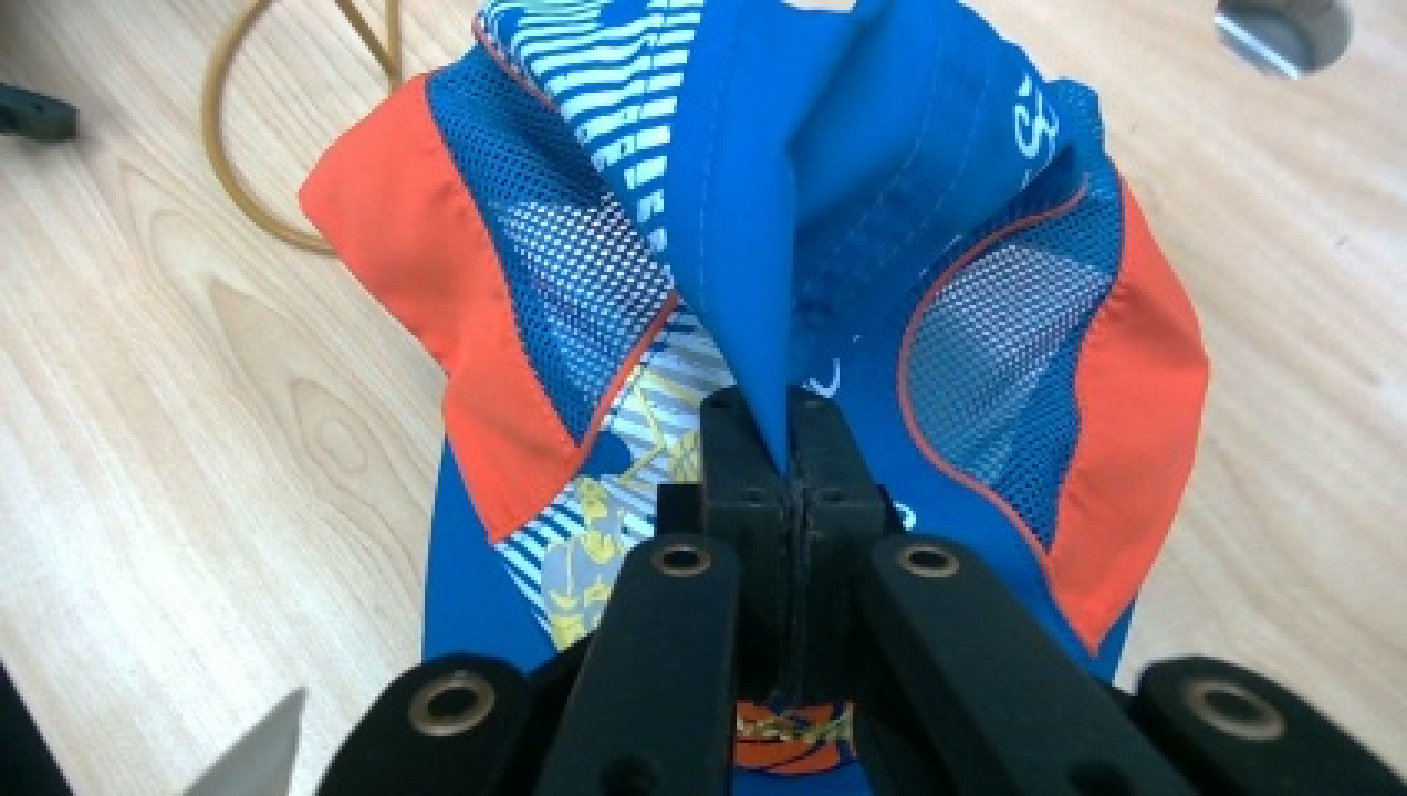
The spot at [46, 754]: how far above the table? It's 0.000 m up.
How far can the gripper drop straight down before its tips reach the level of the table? The tips are 0.135 m up.
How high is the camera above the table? It's 0.246 m up.
